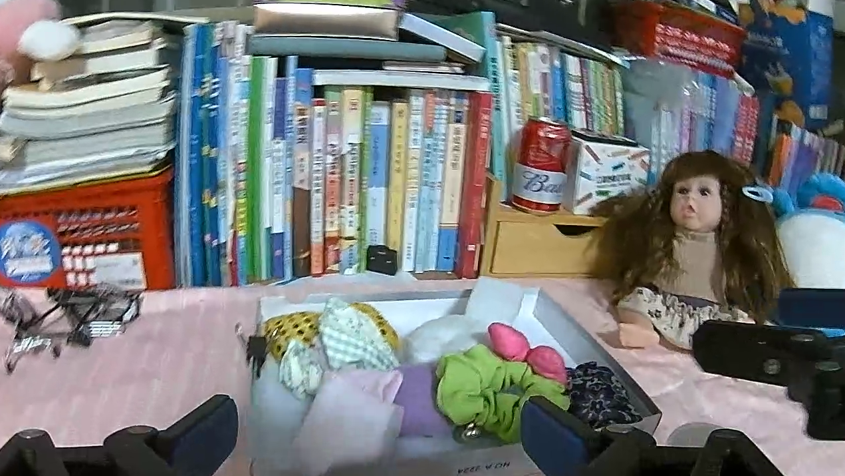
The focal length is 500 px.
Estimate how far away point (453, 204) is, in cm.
60.5
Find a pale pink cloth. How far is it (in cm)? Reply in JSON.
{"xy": [346, 415], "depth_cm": 29.5}
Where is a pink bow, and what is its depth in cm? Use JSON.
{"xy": [526, 351], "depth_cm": 34.3}
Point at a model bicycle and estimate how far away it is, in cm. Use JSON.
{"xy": [60, 315], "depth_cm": 43.2}
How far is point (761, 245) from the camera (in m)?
0.420
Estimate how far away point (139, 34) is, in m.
0.424
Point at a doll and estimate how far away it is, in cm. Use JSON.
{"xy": [692, 255], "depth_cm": 48.0}
